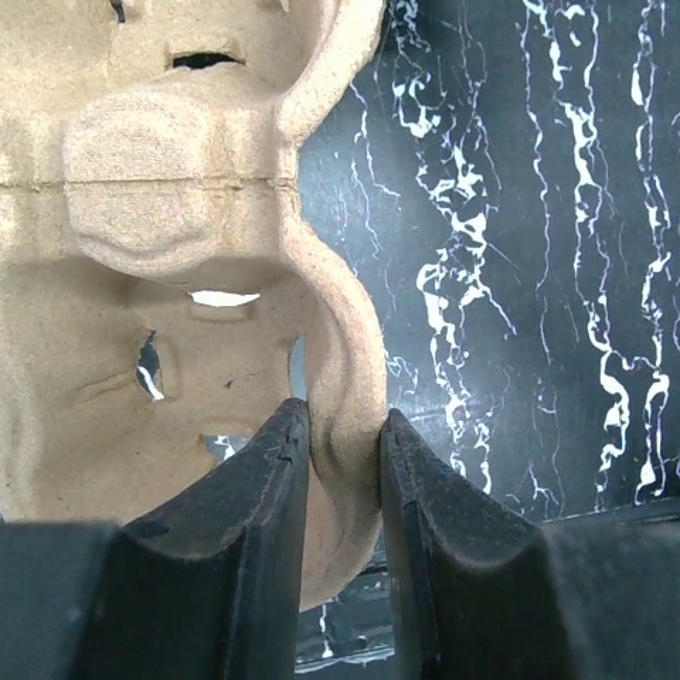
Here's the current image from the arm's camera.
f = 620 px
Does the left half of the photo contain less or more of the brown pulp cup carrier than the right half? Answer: more
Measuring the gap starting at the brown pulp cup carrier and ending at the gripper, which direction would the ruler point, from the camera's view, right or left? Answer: right
